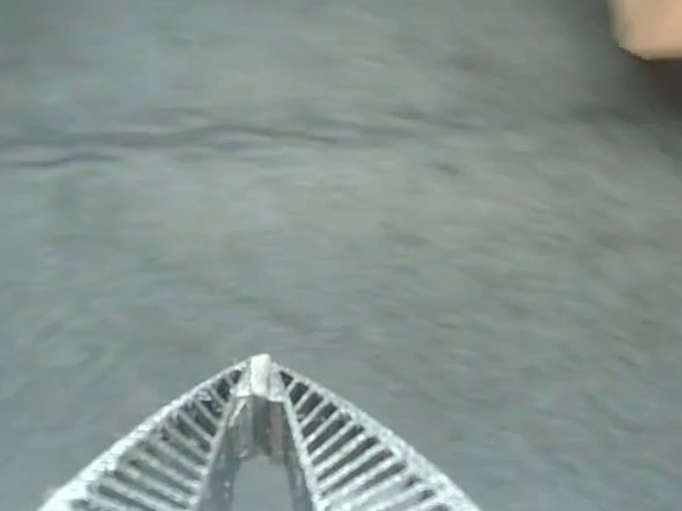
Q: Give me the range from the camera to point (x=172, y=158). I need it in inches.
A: About 6.4in.
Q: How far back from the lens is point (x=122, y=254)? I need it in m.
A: About 0.155m.
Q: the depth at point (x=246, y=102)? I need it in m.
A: About 0.169m.
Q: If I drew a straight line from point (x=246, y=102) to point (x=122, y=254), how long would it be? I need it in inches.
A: About 2.0in.
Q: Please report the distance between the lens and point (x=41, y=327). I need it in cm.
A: About 15.0cm.
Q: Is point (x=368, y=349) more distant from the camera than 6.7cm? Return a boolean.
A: True
